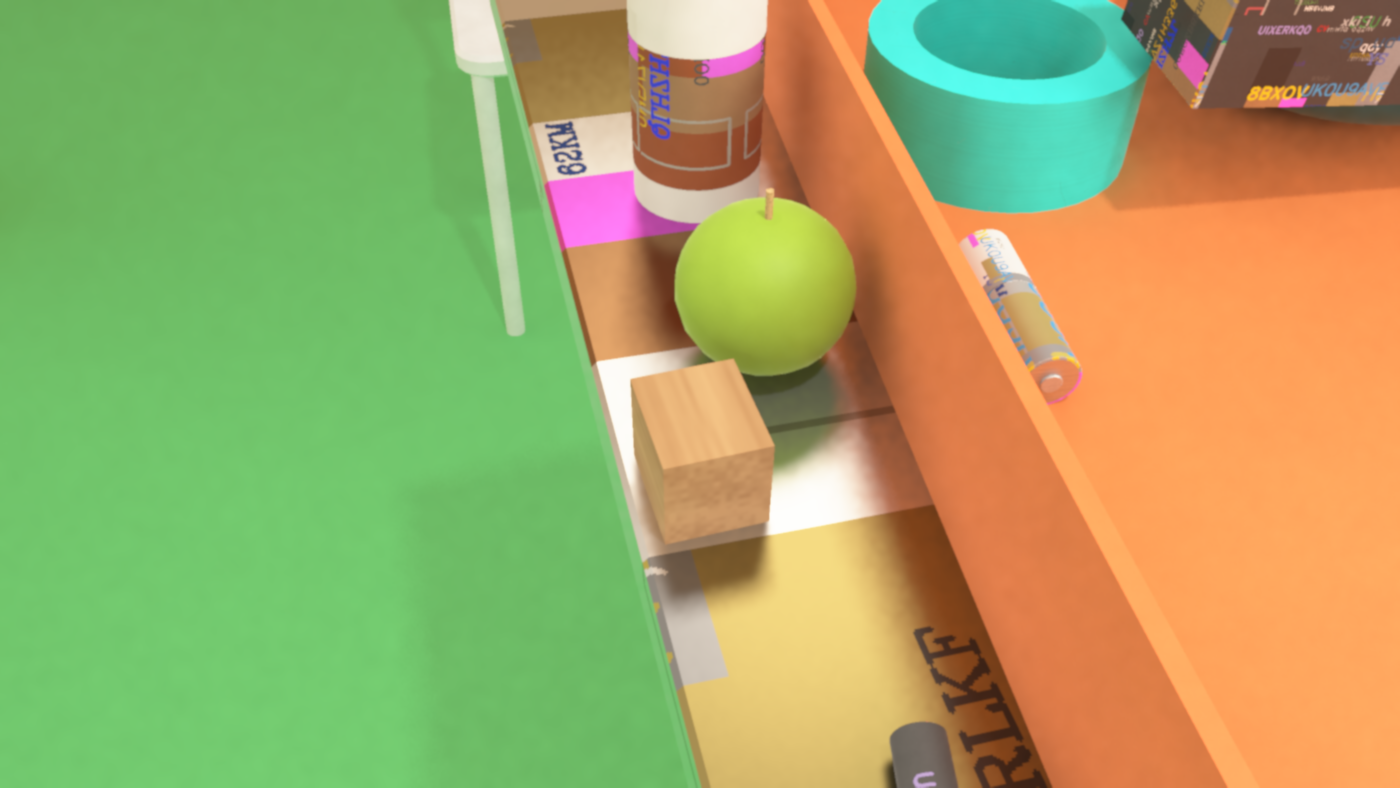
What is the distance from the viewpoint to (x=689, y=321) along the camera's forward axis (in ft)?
1.256

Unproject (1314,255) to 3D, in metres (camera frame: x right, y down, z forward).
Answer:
(0.231, -0.052, 0.449)

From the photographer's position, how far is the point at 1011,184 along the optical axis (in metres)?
0.459

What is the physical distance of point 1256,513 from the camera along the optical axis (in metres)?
0.355

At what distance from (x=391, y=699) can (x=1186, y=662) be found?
4.056ft

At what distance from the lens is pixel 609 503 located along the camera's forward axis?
5.130 ft

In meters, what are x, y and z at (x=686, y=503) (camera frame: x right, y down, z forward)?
(-0.004, 0.031, 0.339)

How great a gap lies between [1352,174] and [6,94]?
8.237 feet

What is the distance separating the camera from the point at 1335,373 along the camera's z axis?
0.400m

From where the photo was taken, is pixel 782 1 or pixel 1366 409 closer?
pixel 1366 409

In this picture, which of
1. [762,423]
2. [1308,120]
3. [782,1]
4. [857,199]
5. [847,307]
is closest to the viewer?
[762,423]

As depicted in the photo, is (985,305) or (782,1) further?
(782,1)

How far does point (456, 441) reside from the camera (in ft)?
5.399

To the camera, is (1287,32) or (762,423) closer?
(762,423)

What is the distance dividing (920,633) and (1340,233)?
0.262 meters

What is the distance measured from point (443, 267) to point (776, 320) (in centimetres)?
163.8

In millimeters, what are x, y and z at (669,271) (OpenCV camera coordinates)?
(-11, -46, 445)

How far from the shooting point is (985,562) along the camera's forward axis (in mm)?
323

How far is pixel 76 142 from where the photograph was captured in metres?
2.207

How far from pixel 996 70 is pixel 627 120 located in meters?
0.165

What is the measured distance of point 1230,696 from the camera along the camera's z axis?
30.9cm

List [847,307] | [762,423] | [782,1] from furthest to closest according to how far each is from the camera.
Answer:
[782,1] → [847,307] → [762,423]

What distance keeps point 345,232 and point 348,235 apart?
1.1cm
